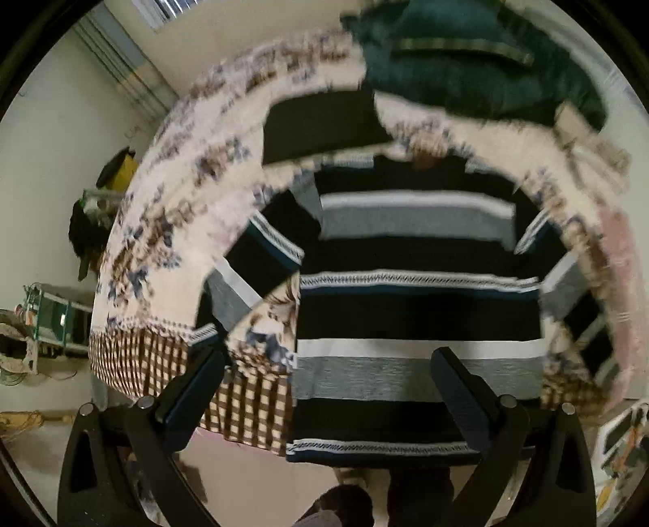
**Tell me which of the spot at pixel (510,248) and the spot at pixel (117,280) is more distant from the lens.**
The spot at pixel (117,280)

**Depth reading at the spot at pixel (423,288)?**
36.3 centimeters

**Depth to the spot at pixel (356,129), please.**
46.6 centimeters

**Give me the depth of the spot at pixel (235,260).**
45.8 centimeters

